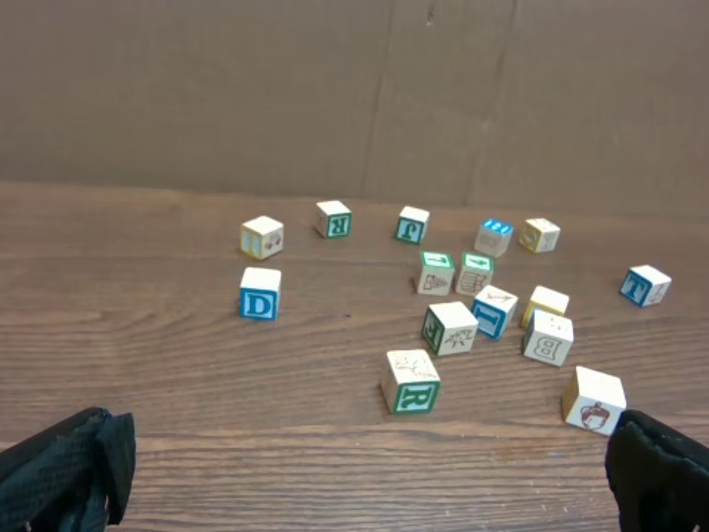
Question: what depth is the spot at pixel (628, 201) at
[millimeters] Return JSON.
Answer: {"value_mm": 715}

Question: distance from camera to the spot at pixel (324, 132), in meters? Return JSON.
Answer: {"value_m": 0.596}

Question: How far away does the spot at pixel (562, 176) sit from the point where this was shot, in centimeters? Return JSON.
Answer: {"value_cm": 67.6}

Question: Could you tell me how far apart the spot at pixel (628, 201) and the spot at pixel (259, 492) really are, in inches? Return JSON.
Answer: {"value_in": 26.9}

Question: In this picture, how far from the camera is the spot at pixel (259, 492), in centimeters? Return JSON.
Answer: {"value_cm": 26.1}

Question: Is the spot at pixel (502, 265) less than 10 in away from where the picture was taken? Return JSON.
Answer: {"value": false}

